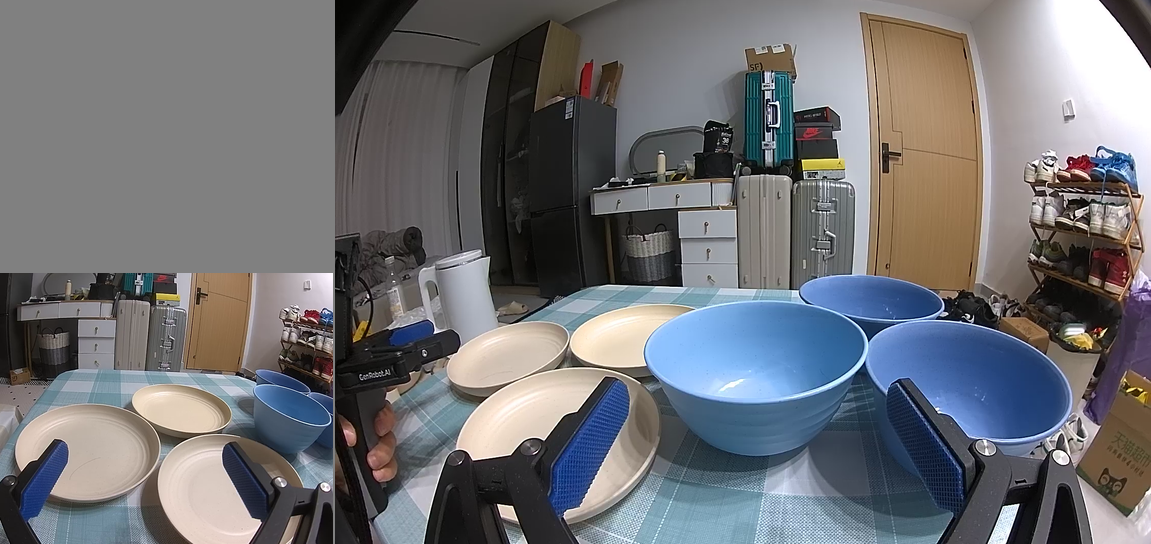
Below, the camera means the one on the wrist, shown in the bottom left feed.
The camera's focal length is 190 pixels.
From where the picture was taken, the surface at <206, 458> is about 292 mm away.
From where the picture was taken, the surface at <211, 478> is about 258 mm away.
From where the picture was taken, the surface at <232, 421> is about 439 mm away.
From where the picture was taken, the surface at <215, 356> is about 2895 mm away.
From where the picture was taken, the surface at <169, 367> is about 2131 mm away.
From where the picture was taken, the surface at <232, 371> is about 3106 mm away.
